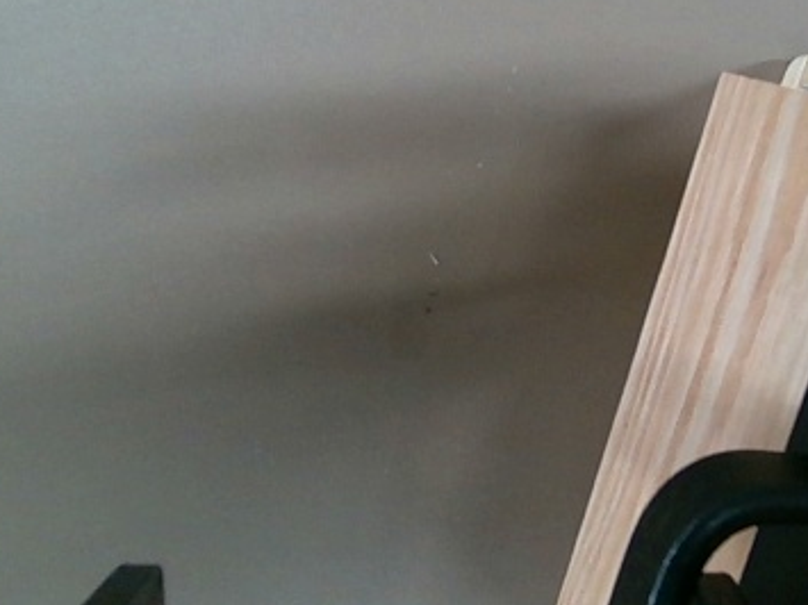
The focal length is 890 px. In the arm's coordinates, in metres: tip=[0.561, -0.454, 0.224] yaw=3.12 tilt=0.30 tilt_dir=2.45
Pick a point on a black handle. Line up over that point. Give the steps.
Black handle: at (652, 599)
Where the gripper would land: (321, 205)
Offset right in the picture ≈ 0.038 m
Offset up in the picture ≈ -0.005 m
Picture right, in the arm's axes = (cos(yaw), sin(yaw)) = (cos(3.12), sin(3.12)) = (-1.000, 0.022)
Picture up, in the arm's axes = (-sin(yaw), cos(yaw)) = (-0.022, -1.000)
Move = offset right × picture right + offset up × picture up = 0.038 × (-1.000, 0.022) + (-0.005) × (-0.022, -1.000) = (-0.038, 0.006) m
Goal = tip + move = (0.561, -0.454) + (-0.038, 0.006) = (0.523, -0.448) m
Distance to move = √((-0.038)² + 0.006²) = 0.038 m
Lined up already (within 0.02 m)? 0.038 ≥ 0.02, so no
